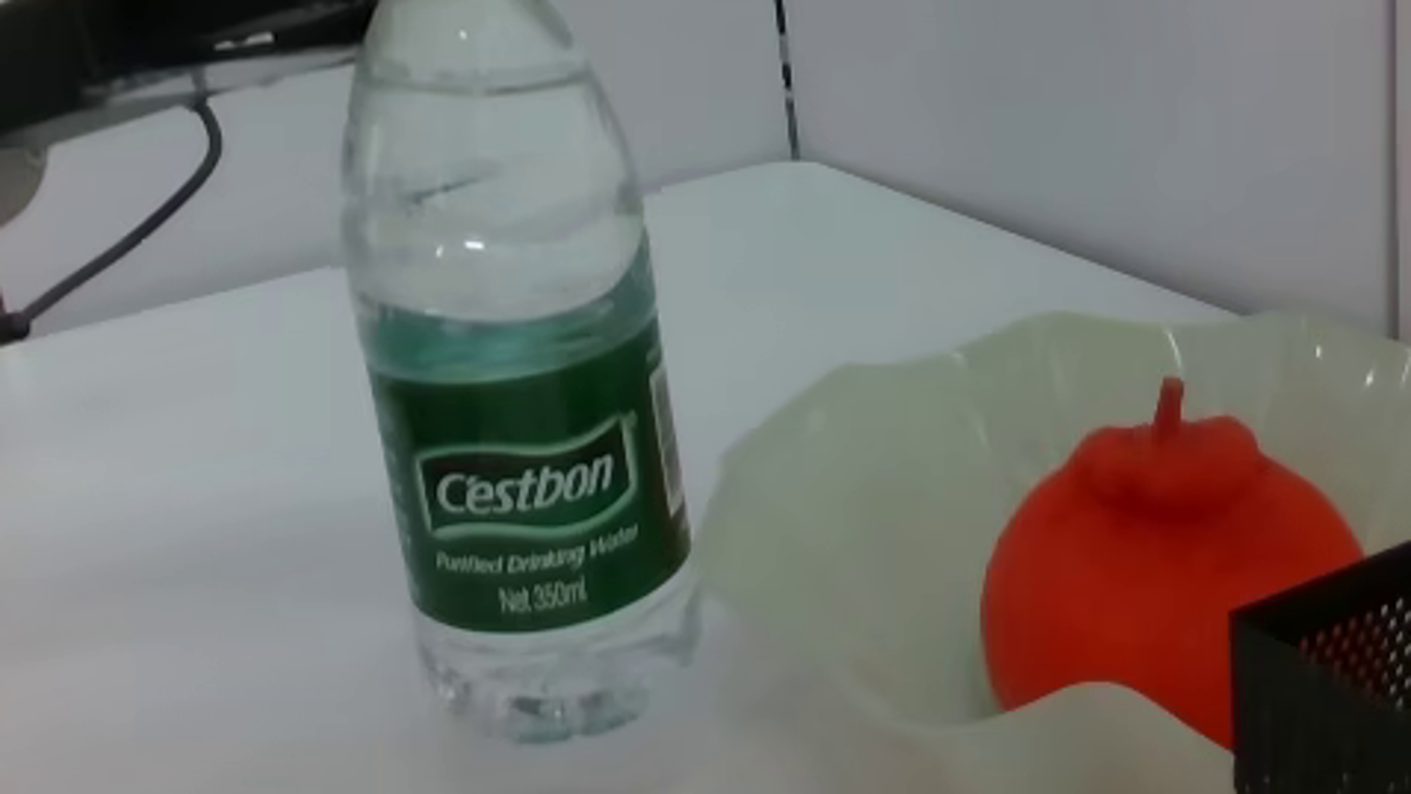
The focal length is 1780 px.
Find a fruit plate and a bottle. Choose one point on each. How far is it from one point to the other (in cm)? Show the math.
Fruit plate: pixel (857, 515), depth ≈ 47.9 cm
Bottle: pixel (503, 281), depth ≈ 36.5 cm
Offset in the image plane ≈ 10.5 cm
Depth offset = 47.9 − 36.5 = 11.4 cm
Distance = √(offset in the image plane² + depth offset²) = √(10.5² + 11.4²) = 15.5 cm
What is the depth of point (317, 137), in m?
0.867
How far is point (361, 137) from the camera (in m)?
0.366
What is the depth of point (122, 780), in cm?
45.1
